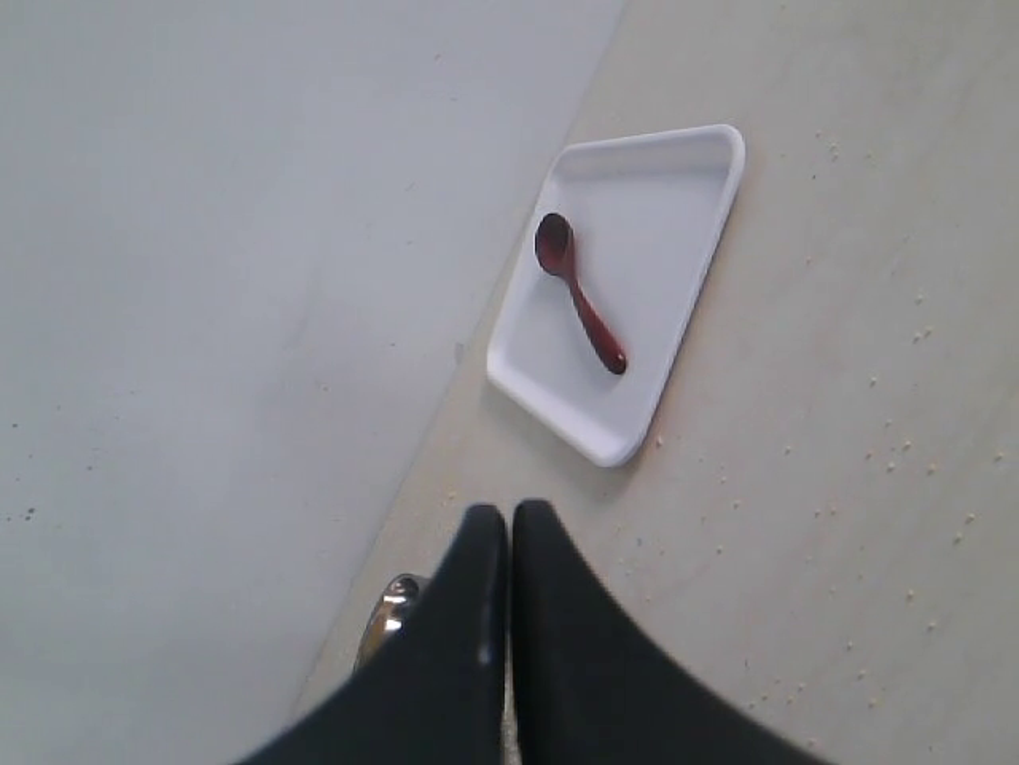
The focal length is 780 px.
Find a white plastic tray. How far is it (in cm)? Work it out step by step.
Location: (645, 200)
Endpoints: (551, 428), (660, 132)
Size in pixels = √((660 − 551)² + (428 − 132)²) = 315 px
Physical size ≈ 20.0 cm
Distance from the camera = focal length × physical size / size in pixels = 780 × 20.0 / 315 = 49.5 cm
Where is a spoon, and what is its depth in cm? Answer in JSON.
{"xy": [553, 238], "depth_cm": 59.3}
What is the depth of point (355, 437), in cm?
75.1
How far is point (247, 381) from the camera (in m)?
0.697
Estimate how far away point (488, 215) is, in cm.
67.6
